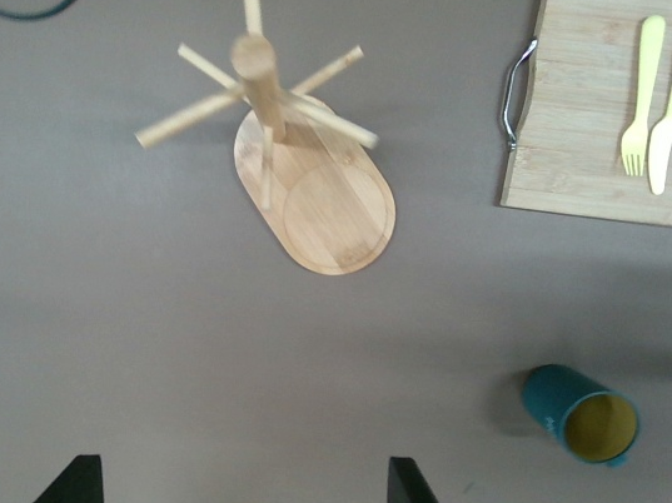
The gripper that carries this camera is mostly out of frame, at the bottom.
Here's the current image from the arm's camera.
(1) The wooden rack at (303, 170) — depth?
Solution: 21.6 inches
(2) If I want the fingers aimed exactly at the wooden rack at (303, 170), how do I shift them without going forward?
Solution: 1.6 inches to the right / 6.9 inches up
